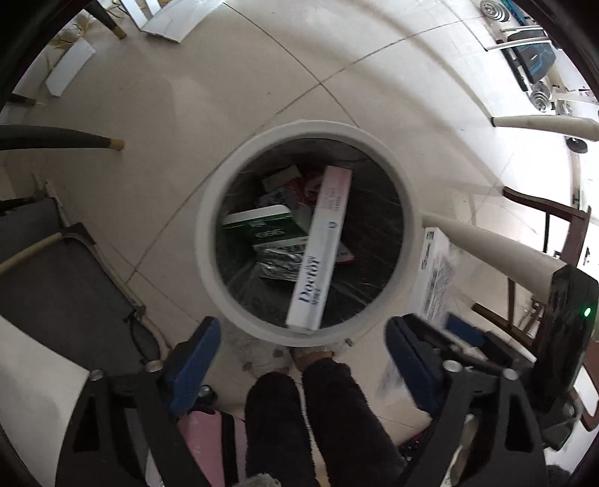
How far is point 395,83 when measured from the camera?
0.41 meters

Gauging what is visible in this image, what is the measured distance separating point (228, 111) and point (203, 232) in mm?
303

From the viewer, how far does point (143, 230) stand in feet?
1.33

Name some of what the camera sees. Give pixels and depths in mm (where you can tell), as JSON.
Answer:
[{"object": "dark chair", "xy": [56, 270]}, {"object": "white round bin", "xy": [210, 210], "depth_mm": 221}]

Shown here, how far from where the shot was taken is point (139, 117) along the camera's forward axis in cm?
32.8

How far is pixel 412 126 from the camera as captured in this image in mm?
460

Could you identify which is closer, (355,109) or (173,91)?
(173,91)

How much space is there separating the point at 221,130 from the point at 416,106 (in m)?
0.47

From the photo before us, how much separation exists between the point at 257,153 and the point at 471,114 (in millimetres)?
722

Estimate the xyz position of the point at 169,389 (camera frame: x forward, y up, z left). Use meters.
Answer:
(0.063, -0.048, 0.048)

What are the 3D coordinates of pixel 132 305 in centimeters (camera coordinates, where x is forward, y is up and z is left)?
(41.6, -11.4, 38.9)

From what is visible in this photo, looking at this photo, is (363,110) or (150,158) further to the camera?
(363,110)

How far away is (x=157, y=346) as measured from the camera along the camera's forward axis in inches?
17.21

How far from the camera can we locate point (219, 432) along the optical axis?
0.44 meters

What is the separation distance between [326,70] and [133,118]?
16.75 inches

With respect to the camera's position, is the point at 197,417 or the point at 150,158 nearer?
the point at 150,158

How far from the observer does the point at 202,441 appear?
39.1 cm

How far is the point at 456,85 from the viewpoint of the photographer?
17.18 inches
